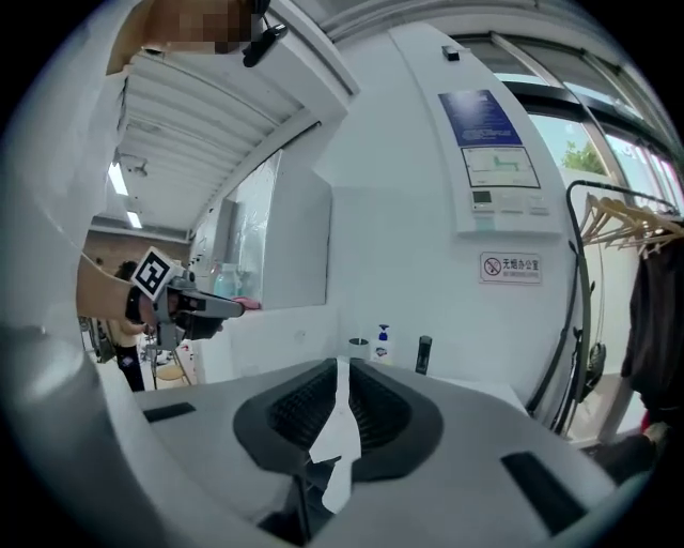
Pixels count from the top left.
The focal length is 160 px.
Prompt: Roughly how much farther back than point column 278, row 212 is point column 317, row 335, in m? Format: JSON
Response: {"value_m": 0.094}

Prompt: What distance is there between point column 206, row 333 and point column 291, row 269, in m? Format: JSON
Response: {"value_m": 0.421}

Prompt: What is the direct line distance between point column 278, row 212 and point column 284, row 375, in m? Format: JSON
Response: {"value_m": 0.606}

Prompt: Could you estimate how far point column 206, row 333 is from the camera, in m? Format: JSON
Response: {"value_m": 0.229}

